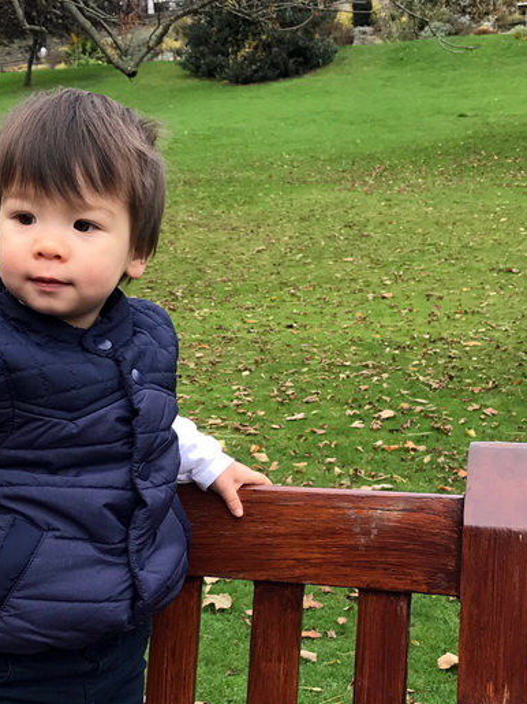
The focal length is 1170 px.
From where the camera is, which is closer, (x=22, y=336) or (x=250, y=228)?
(x=22, y=336)

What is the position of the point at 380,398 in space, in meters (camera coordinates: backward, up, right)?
(-8.45, -0.34, 0.83)

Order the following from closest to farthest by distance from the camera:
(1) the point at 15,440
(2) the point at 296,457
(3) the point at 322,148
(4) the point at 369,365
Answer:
(1) the point at 15,440 < (2) the point at 296,457 < (4) the point at 369,365 < (3) the point at 322,148

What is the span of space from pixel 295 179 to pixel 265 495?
18.7 m

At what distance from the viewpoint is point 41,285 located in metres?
1.74

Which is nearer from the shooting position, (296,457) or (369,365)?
(296,457)

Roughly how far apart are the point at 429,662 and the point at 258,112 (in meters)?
24.3

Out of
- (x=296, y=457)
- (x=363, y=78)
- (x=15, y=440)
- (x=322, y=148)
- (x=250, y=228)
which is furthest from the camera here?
(x=363, y=78)

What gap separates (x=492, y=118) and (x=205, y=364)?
1702cm

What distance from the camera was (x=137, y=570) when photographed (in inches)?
66.5

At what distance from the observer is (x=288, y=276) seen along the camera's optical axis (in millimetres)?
13614

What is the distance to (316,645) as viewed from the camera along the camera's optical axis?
4.64 m

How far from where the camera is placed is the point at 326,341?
10.6 metres

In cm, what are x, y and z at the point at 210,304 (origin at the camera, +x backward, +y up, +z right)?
(-1242, 50, -56)

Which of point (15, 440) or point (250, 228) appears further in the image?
point (250, 228)

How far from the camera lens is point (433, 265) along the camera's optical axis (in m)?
13.7

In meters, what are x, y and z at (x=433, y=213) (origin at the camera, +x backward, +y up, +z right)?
(-16.82, 1.94, 2.39)

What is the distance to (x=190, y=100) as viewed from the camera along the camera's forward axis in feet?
100

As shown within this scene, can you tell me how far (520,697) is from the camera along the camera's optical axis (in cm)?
168

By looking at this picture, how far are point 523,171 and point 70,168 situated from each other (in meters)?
18.7

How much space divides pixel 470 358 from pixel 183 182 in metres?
11.4

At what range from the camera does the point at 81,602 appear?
163 centimetres

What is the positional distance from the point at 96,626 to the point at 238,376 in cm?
779
